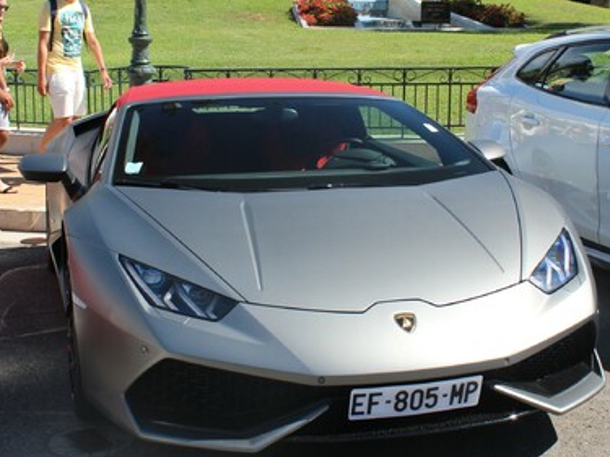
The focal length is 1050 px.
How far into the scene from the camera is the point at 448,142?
17.1 feet

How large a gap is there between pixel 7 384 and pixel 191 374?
1.71 m

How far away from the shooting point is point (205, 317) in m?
3.68

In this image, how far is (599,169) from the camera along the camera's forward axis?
19.9 ft

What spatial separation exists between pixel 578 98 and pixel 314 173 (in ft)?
7.93

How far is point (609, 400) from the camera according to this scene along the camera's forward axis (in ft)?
15.5

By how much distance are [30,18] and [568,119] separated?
22.5m

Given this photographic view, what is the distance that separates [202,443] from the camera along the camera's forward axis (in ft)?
11.9

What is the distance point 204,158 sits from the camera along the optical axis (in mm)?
4860

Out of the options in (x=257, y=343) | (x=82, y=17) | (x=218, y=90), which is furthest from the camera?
(x=82, y=17)

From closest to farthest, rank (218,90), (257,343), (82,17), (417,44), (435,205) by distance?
(257,343), (435,205), (218,90), (82,17), (417,44)

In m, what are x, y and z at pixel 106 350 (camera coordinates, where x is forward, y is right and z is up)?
(3.84, -0.72, -0.44)

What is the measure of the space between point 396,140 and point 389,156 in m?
0.24

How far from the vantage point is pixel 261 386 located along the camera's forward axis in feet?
11.8

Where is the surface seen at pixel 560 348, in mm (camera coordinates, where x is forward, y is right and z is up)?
(3923, 957, -451)

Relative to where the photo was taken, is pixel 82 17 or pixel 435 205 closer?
pixel 435 205

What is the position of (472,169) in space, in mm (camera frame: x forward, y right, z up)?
(4894, 786, 275)

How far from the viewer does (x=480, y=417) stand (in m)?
3.73

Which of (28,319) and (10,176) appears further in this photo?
(10,176)

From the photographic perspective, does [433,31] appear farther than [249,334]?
Yes

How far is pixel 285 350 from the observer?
11.6 feet

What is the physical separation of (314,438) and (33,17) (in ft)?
81.5

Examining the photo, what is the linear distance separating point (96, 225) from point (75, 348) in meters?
0.50
